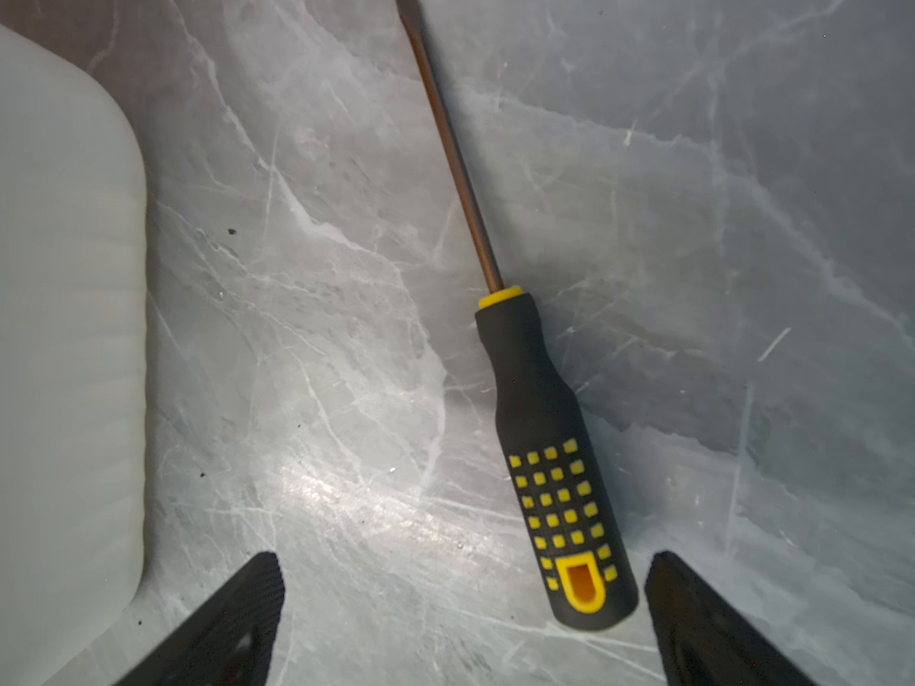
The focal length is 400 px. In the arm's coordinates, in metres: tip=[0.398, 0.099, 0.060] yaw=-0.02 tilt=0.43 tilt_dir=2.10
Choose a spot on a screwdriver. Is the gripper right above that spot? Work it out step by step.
Screwdriver: at (545, 443)
Where the gripper would land: (501, 484)
Offset right in the picture: about 0.017 m
Offset up in the picture: about 0.023 m
Picture right, in the arm's axes = (cos(yaw), sin(yaw)) = (cos(-0.02), sin(-0.02)) = (1.000, -0.020)
Picture up, in the arm's axes = (-sin(yaw), cos(yaw)) = (0.020, 1.000)
Move = offset right * picture right + offset up * picture up = 0.017 * (1.000, -0.020) + 0.023 * (0.020, 1.000) = (0.017, 0.023) m
New position = tip + move = (0.398, 0.099) + (0.017, 0.023) = (0.415, 0.122) m
Length of the move = sqrt(0.017^2 + 0.023^2) = 0.029 m
Lined up (within 0.02 m)? 0.029 >= 0.02, so no
